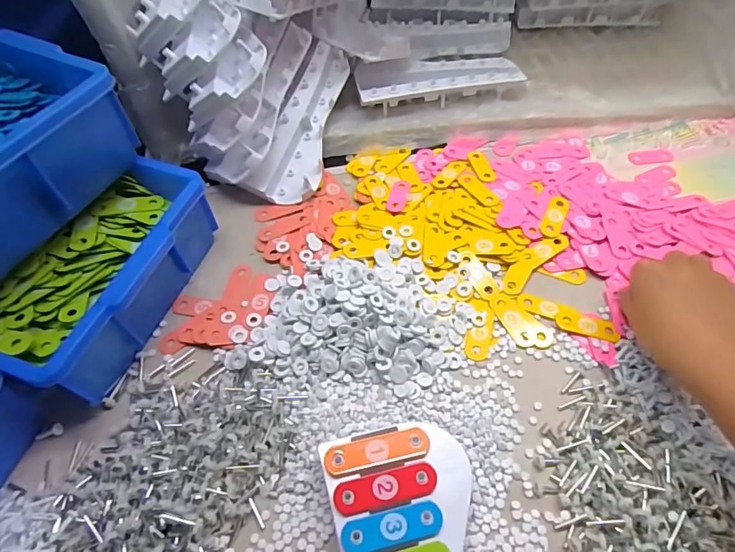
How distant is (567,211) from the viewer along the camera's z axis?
0.532 metres

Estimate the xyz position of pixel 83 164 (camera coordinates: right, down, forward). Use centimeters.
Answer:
(-27.2, -10.6, 42.2)

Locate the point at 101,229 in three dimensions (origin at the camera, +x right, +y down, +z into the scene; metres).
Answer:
(-0.283, -0.049, 0.469)

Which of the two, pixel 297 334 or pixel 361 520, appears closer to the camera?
pixel 361 520

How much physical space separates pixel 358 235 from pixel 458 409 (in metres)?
0.223

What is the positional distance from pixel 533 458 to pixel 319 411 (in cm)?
19.5

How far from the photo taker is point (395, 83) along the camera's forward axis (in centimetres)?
60.7

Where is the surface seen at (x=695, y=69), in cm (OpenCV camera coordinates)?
(48.0, -30.2, 64.7)

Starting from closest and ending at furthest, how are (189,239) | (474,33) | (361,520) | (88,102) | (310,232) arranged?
(361,520)
(88,102)
(189,239)
(310,232)
(474,33)

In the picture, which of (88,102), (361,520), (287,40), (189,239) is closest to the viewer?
(361,520)

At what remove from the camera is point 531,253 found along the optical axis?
50.5 cm

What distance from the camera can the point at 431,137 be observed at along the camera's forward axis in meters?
0.617

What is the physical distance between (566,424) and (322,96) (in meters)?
0.492

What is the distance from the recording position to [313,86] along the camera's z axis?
586mm

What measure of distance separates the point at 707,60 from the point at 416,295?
0.591m

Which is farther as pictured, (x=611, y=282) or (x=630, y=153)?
(x=630, y=153)

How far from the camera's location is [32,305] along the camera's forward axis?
430 millimetres

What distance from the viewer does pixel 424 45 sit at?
687mm

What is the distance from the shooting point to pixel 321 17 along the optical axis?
1.993 feet

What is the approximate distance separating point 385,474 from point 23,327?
36.5 cm

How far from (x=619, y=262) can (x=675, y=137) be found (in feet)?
0.871

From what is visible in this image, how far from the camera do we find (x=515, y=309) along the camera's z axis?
470 millimetres
